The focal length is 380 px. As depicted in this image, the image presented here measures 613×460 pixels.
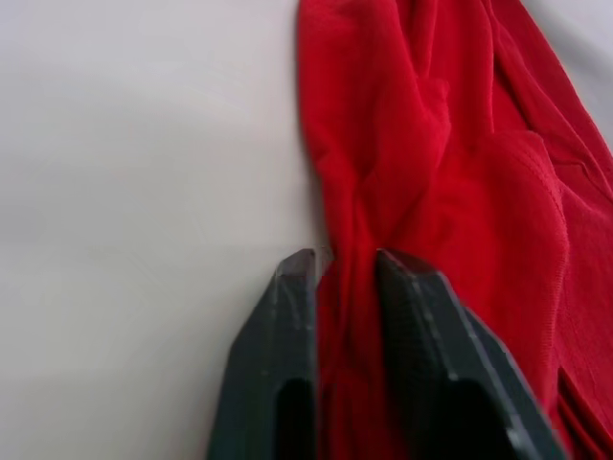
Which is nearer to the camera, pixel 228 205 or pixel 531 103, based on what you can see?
pixel 228 205

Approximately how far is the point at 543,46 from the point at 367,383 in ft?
0.676

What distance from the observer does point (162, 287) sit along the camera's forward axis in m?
0.089

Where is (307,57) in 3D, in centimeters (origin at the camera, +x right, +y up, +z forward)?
(0.0, 6.0, 13.2)

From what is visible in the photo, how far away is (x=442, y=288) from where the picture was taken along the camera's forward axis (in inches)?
2.72

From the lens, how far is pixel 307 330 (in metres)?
0.064

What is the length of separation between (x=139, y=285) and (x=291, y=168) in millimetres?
55

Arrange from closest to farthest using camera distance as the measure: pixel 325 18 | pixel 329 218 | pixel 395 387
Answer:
pixel 395 387
pixel 329 218
pixel 325 18

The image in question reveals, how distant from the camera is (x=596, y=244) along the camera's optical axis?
14.6cm

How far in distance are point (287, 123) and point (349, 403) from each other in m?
0.084

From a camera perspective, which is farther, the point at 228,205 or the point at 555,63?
the point at 555,63

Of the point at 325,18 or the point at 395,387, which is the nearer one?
the point at 395,387

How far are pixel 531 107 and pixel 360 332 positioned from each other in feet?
0.495

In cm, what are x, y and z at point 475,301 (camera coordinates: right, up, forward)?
(4.5, -1.9, 10.0)

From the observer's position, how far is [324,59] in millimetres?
132

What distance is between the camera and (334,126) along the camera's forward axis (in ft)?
0.388

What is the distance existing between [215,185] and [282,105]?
0.039 meters

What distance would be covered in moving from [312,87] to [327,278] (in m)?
0.068

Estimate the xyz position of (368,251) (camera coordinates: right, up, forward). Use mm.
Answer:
(15, -6, 95)

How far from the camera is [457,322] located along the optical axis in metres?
0.064

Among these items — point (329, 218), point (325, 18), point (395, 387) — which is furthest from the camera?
point (325, 18)

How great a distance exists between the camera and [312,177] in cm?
11.4

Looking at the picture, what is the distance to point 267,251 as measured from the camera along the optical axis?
103 millimetres
